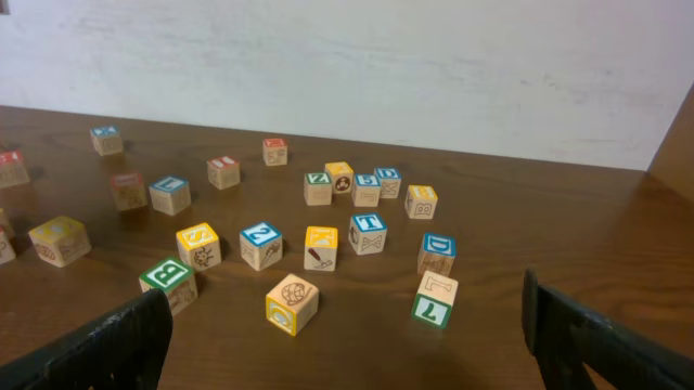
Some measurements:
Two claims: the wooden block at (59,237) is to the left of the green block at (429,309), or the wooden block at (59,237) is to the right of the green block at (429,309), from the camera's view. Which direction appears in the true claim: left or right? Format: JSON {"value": "left"}
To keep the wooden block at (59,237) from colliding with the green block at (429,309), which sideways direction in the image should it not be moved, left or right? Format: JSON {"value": "right"}
